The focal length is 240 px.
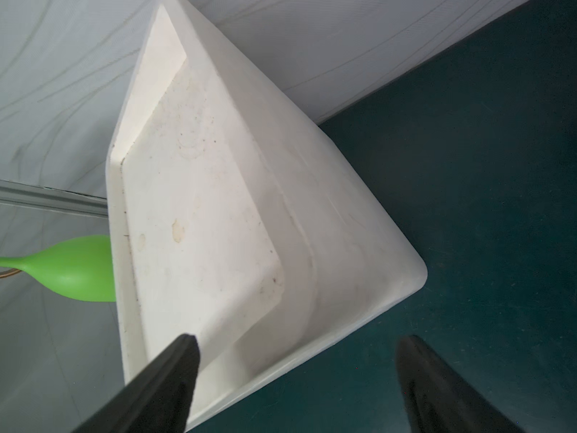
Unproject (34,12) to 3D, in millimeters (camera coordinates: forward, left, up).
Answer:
(229, 243, 181)

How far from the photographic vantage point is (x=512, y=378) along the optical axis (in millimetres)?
247

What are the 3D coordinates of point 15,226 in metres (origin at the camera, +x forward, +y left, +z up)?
(0.444, 0.501, -0.018)

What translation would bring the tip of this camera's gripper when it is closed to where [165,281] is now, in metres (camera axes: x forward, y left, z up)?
(0.084, 0.092, 0.004)

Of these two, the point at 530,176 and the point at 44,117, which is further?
the point at 44,117

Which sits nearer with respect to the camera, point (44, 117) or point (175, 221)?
point (175, 221)

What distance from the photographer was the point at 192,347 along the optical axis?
0.309 feet

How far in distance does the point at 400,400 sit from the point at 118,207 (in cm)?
37.2

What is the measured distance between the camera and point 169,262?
181mm

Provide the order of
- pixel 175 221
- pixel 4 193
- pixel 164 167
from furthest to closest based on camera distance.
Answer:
pixel 4 193 > pixel 164 167 > pixel 175 221

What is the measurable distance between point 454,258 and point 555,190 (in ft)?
0.375

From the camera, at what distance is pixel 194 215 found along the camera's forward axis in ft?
0.572

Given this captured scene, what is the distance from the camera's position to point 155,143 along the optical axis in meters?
0.223

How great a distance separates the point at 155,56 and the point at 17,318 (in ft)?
1.692

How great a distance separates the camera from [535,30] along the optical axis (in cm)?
28.3

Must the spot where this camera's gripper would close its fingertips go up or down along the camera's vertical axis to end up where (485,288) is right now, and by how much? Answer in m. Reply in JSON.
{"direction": "down", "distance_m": 0.025}

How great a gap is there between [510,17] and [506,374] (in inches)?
15.31

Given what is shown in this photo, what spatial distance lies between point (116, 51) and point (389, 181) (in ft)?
1.223

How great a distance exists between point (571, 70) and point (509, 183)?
0.412ft

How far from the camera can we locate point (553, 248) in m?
0.246

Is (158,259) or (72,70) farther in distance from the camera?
(72,70)

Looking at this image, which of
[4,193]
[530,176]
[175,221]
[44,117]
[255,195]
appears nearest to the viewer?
[255,195]

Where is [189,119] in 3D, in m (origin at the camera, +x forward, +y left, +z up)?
(0.193, 0.079, 0.072)

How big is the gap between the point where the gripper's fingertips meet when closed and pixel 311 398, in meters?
0.326

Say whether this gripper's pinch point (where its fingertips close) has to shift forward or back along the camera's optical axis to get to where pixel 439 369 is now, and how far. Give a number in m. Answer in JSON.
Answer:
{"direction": "back", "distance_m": 0.021}

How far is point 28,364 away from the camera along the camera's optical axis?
425 millimetres

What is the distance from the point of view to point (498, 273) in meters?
0.266
